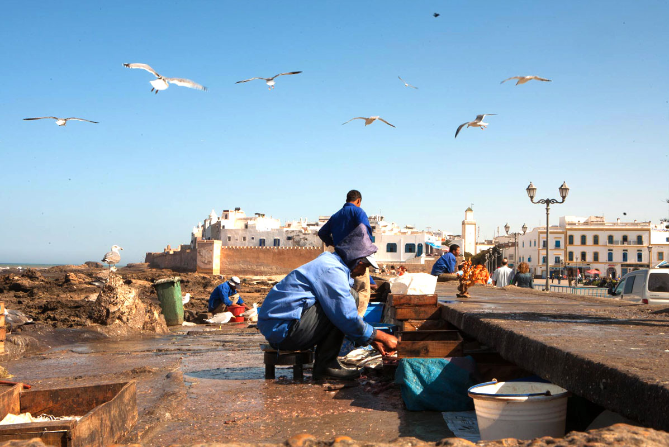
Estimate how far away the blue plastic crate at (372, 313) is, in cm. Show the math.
Edges: (373, 302), (373, 323)
Physical span ~ 29.8 cm
Span in the image = 323 - 302 = 21 px
Focal length ~ 590 px
Distance = focal length * physical span / span in the image = 590 * 29.8 / 21 = 837.2 cm
